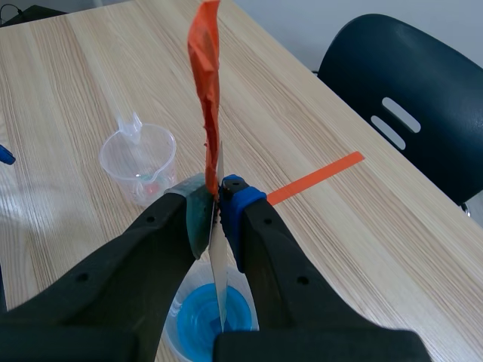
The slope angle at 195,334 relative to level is 12°.
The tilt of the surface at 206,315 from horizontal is 9°.
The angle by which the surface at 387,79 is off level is 67°.
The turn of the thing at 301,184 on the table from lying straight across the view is 29°.
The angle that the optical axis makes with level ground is 58°.
